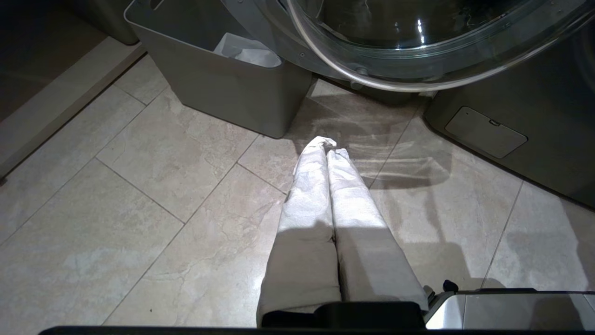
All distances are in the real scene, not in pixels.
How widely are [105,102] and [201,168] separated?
0.381 m

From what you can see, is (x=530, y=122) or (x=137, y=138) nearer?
(x=530, y=122)

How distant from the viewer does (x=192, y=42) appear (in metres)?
0.835

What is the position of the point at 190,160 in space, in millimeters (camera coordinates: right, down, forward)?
(-294, -24, 840)

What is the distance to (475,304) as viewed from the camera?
462 mm

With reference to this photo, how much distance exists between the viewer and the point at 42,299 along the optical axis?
703 mm

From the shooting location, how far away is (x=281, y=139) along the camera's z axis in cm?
88.0

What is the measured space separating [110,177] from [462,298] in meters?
0.851

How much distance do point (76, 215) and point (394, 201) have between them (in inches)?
32.82

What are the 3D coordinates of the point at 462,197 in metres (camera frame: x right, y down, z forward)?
(0.451, 0.078, 0.829)

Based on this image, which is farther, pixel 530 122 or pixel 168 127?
pixel 168 127

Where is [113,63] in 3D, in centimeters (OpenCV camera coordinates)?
(-56.6, -32.4, 93.7)

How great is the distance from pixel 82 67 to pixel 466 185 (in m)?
1.178

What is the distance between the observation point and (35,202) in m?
0.793

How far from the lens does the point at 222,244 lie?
0.748 m

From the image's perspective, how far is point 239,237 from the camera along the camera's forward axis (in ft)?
2.485

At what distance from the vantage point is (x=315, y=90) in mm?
940

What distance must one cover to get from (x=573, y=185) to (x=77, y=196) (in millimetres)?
1245

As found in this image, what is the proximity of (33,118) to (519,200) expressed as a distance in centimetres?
136.4

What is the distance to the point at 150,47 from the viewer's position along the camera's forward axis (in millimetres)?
678

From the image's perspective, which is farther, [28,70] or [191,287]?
[28,70]
